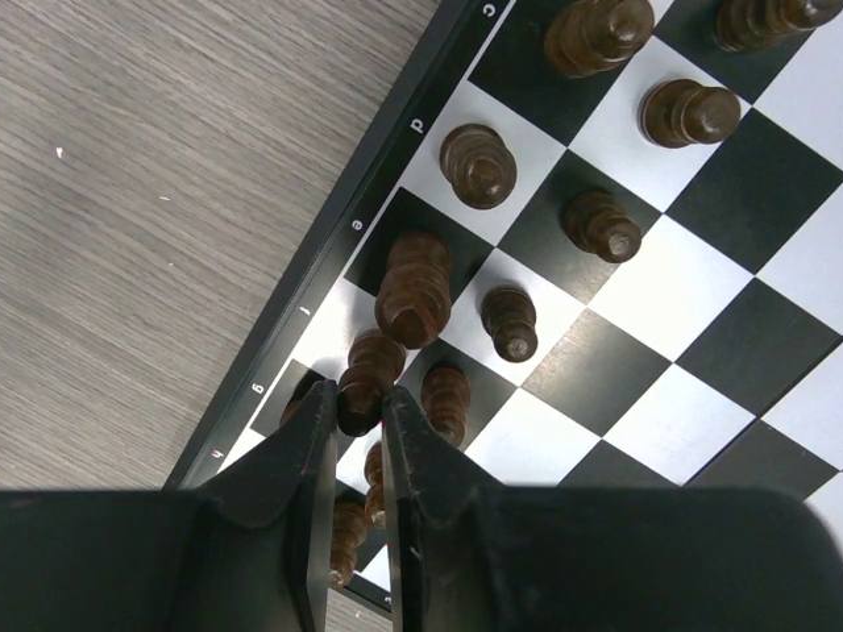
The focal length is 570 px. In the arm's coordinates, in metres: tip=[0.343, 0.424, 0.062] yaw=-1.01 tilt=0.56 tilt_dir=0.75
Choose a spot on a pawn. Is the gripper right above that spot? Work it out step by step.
Pawn: at (690, 112)
Going straight down, the gripper lands at: (356, 391)
Error right in the picture ≈ 0.072 m
Error up in the picture ≈ 0.069 m
Picture right, in the arm's axes = (cos(yaw), sin(yaw)) = (cos(-1.01), sin(-1.01)) = (0.532, -0.847)
Picture up, in the arm's axes = (-sin(yaw), cos(yaw)) = (0.847, 0.532)
Move = error right × picture right + error up × picture up = 0.072 × (0.532, -0.847) + 0.069 × (0.847, 0.532) = (0.097, -0.024) m
New position = tip + move = (0.343, 0.424) + (0.097, -0.024) = (0.440, 0.400) m
Length of the move = √(0.097² + (-0.024)²) = 0.100 m
Lined up (within 0.02 m)? 0.100 ≥ 0.02, so no
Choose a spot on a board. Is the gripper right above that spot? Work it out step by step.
Board: at (730, 368)
Going straight down, the gripper lands at: (356, 391)
Error right in the picture ≈ 0.105 m
Error up in the picture ≈ 0.000 m
Picture right, in the arm's axes = (cos(yaw), sin(yaw)) = (cos(-1.01), sin(-1.01)) = (0.532, -0.847)
Picture up, in the arm's axes = (-sin(yaw), cos(yaw)) = (0.847, 0.532)
Move = error right × picture right + error up × picture up = 0.105 × (0.532, -0.847) + 0.000 × (0.847, 0.532) = (0.056, -0.089) m
New position = tip + move = (0.343, 0.424) + (0.056, -0.089) = (0.399, 0.335) m
Length of the move = √(0.056² + (-0.089)²) = 0.105 m
Lined up (within 0.02 m)? 0.105 ≥ 0.02, so no
